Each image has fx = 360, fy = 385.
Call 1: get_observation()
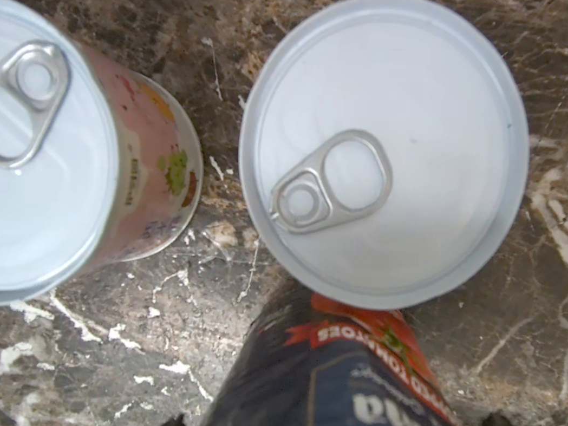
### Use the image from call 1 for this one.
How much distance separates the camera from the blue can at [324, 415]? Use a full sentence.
In camera coordinates, the blue can at [324, 415] has a depth of 2.3 in.

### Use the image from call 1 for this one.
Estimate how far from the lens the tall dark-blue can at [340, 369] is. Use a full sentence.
The tall dark-blue can at [340, 369] lies at roughly 2.8 in from the camera.

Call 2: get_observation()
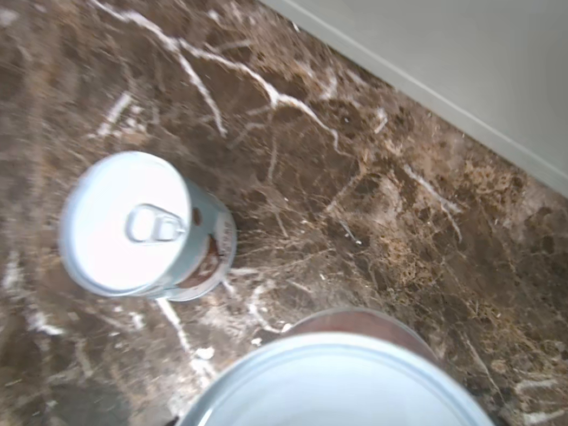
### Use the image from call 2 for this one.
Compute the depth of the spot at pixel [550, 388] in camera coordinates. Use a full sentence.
The distance from the camera to the spot at pixel [550, 388] comes out to 7.4 in.

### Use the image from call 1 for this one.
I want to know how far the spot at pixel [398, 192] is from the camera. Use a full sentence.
The distance from the camera to the spot at pixel [398, 192] comes out to 3.7 in.

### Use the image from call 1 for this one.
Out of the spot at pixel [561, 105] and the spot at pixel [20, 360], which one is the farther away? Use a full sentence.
Between the spot at pixel [561, 105] and the spot at pixel [20, 360], the more distant from the lens is the spot at pixel [20, 360].

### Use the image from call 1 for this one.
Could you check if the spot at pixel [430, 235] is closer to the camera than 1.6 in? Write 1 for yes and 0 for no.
0

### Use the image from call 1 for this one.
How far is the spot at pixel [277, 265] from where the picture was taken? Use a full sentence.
The spot at pixel [277, 265] lies at roughly 6.4 in from the camera.

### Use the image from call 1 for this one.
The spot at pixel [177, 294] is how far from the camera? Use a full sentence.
Seen from the camera, the spot at pixel [177, 294] lies at a depth of 6.6 in.

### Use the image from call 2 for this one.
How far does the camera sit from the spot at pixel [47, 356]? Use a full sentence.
Relative to the camera, the spot at pixel [47, 356] sits at a depth of 10.8 in.

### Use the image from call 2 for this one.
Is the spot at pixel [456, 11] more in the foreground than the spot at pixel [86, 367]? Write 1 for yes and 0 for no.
1

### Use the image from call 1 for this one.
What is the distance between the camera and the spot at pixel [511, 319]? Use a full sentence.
The estimated depth of the spot at pixel [511, 319] from the camera is 5.8 in.

